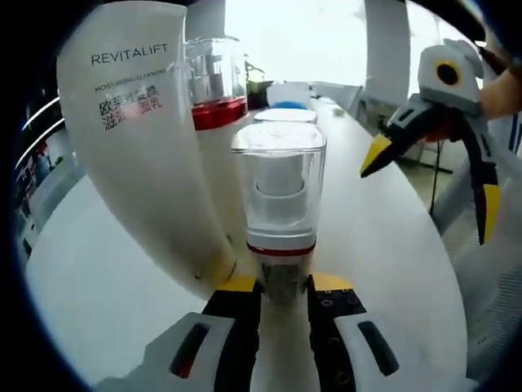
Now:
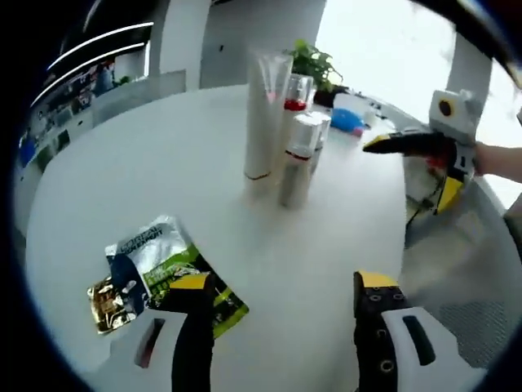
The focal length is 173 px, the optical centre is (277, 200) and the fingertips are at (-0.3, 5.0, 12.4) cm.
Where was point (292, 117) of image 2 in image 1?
[228, 144]
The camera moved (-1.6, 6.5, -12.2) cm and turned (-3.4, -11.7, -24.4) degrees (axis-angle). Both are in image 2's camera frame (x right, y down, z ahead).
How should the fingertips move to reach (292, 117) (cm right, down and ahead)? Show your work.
Match in image 1: (228, 144)
Lens distortion: small
Without the rotation = (228, 144) rotated by (3.4, 11.7, 24.4) degrees = (292, 126)
Disparity in y = 126 - 117 = 9 px, too small to triangulate
Estimated depth ≈ 19.2 cm
Right of the camera ≈ 1.8 cm
Down from the camera ≈ -10.1 cm
From the fingertips = (right, down, depth) - fingertips = (1.8, -10.1, 19.2) - (-0.3, 5.0, 12.4) = (2.1, -15.1, 6.8) cm
Would closing now pinch that exact spot? no
